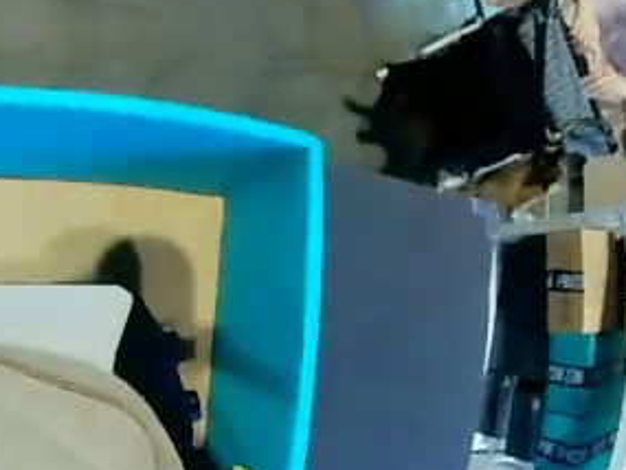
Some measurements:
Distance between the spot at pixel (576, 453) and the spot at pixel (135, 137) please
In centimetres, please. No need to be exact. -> about 137 cm
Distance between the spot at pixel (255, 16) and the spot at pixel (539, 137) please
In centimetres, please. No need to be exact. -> about 87 cm
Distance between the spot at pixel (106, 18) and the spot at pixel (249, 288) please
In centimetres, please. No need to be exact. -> about 113 cm
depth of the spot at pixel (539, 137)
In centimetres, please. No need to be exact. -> about 102 cm
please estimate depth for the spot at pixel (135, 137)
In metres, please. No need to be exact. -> about 0.22 m
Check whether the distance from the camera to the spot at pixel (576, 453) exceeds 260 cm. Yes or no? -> no
